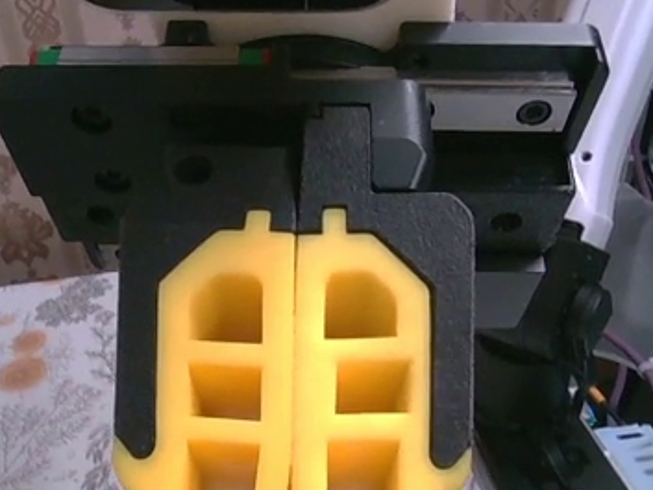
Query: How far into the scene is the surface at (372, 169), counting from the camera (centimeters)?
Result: 11.5
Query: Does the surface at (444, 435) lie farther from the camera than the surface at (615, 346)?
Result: no
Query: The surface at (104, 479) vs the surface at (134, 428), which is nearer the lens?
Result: surface at (134, 428)
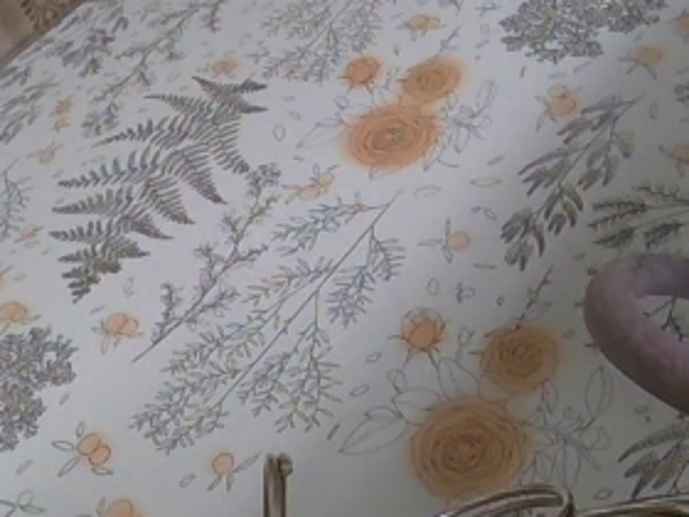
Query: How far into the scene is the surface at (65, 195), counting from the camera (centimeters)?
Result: 48.1
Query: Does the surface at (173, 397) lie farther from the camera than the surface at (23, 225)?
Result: no
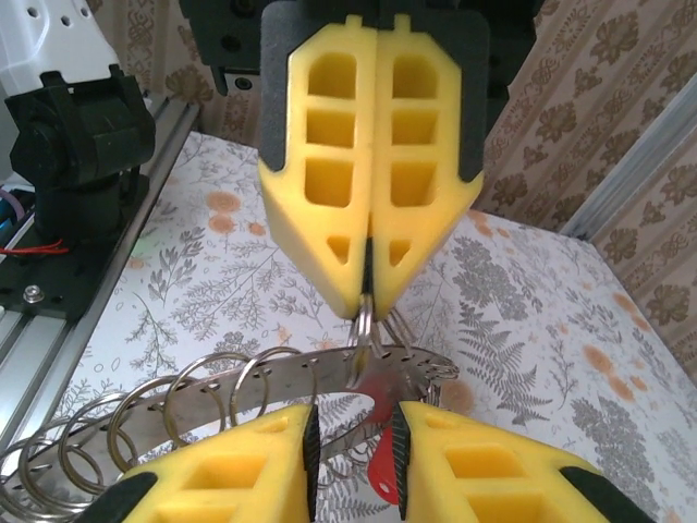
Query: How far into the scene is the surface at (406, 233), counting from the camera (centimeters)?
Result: 9.5
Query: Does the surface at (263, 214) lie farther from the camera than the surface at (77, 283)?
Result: yes
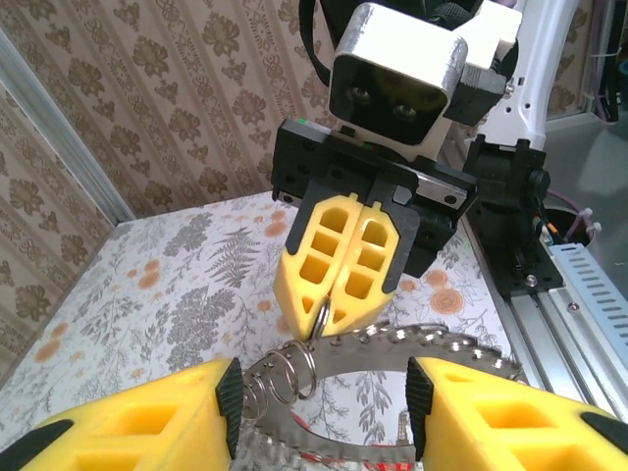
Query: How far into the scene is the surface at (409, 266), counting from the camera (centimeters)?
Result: 21.9
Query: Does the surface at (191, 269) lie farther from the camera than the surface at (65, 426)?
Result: yes
